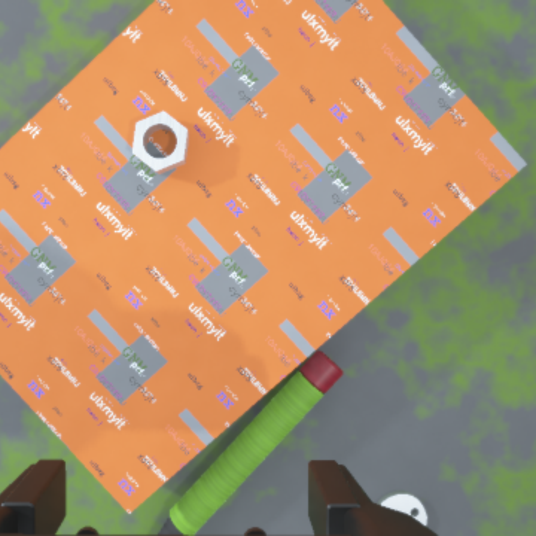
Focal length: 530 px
- offset to pixel column 489, row 6, gripper frame (centimeters): right: 12.5, then up: 17.5, then forward: 7.9
- fingertip distance (the nut seen at column 149, row 130) (centimeters): 12.6
- the marker seen at column 252, row 445 horizontal side vs hand: right
